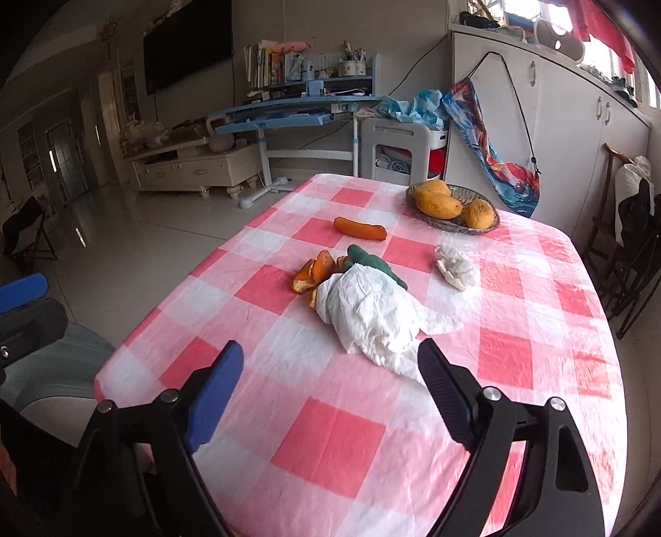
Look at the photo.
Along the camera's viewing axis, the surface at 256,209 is 1.357 meters out.
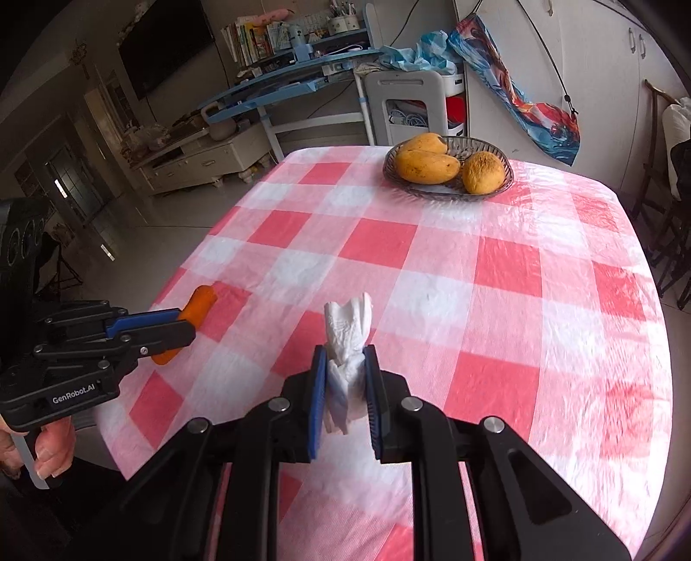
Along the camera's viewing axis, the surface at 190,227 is 1.311 meters out.
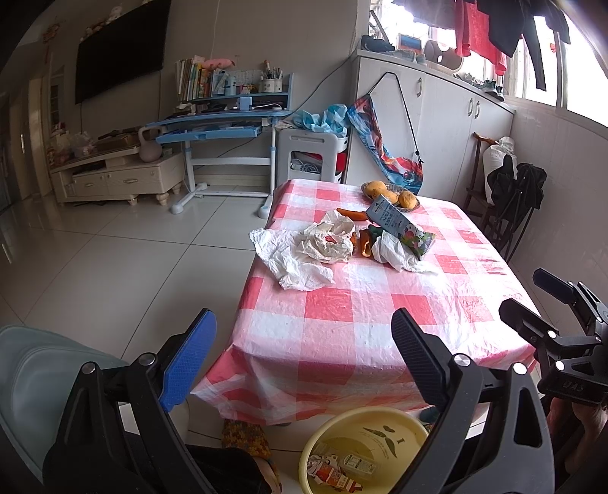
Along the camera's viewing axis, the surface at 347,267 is 0.336 meters out.
